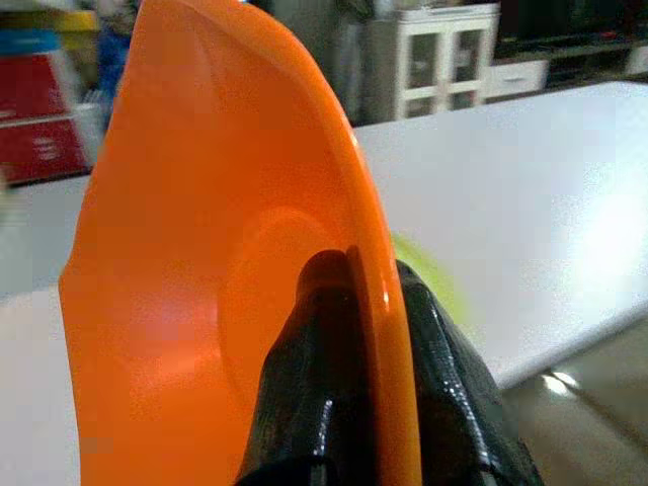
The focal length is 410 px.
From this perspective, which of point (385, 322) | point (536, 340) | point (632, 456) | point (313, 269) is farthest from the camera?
point (632, 456)

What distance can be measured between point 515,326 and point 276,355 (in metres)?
0.320

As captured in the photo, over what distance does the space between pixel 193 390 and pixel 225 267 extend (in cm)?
4.9

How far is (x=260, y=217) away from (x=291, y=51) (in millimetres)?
75

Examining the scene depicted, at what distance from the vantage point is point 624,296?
353mm

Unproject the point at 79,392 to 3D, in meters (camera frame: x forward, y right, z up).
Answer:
(0.167, -0.100, -0.063)

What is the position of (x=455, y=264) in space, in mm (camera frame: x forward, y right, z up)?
(409, 130, -26)

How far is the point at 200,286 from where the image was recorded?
0.528ft

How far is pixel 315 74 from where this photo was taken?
0.206 ft

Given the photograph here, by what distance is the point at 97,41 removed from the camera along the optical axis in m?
0.857

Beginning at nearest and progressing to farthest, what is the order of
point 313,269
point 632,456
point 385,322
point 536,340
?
point 385,322 < point 313,269 < point 536,340 < point 632,456

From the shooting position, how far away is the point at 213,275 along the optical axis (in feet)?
0.518

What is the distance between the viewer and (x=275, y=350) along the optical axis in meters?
0.066

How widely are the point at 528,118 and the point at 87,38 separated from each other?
0.923 meters

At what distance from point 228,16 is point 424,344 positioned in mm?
67

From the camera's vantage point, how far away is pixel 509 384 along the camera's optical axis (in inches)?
11.42

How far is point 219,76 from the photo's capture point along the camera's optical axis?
10.1 cm

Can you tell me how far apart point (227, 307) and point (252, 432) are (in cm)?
10.0

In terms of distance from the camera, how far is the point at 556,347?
0.311 m

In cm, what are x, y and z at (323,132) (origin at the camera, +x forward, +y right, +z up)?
(6.3, 0.0, 1.6)

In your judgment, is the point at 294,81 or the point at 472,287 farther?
the point at 472,287

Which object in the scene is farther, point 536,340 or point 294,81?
point 536,340
